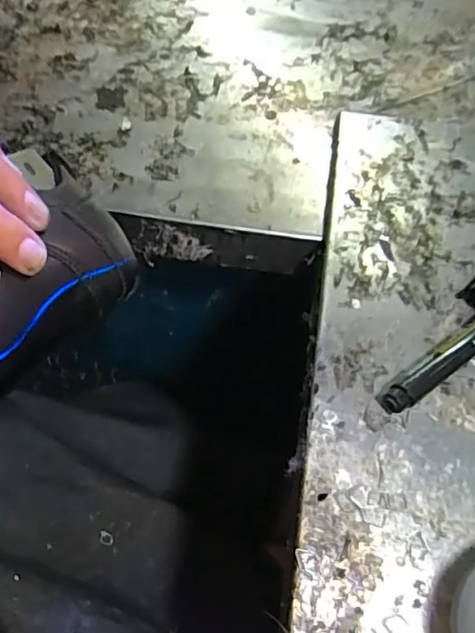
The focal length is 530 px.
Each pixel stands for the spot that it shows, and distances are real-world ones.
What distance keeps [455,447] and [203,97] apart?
28.8cm

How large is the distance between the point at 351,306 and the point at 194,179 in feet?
0.442

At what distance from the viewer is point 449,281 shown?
0.378 meters

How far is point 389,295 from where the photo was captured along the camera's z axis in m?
0.367

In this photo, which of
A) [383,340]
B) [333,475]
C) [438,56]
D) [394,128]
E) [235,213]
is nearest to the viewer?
[333,475]

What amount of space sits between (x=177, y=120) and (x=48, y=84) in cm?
9.5

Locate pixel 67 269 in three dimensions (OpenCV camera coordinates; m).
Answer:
(-0.080, -0.018, 0.251)

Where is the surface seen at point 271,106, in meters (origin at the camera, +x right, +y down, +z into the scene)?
(0.016, -0.132, 0.433)

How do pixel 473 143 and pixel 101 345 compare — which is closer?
pixel 473 143

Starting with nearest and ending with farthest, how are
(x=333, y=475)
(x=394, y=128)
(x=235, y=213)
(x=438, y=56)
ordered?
(x=333, y=475) → (x=235, y=213) → (x=394, y=128) → (x=438, y=56)

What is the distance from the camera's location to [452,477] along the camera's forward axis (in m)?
0.317

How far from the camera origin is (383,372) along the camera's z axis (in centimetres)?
34.1

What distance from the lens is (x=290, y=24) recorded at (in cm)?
47.3

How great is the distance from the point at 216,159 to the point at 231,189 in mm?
26

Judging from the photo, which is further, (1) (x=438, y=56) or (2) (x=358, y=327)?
(1) (x=438, y=56)

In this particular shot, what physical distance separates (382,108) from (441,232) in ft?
0.342

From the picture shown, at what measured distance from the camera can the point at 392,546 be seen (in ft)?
0.958

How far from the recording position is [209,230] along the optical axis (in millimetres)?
384

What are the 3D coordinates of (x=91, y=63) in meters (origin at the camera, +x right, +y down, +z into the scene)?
(-0.110, -0.168, 0.430)

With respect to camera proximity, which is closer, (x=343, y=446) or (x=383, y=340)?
(x=343, y=446)

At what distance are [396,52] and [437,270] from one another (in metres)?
0.178

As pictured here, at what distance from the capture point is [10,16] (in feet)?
1.450

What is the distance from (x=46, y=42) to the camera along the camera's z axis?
43.3 cm
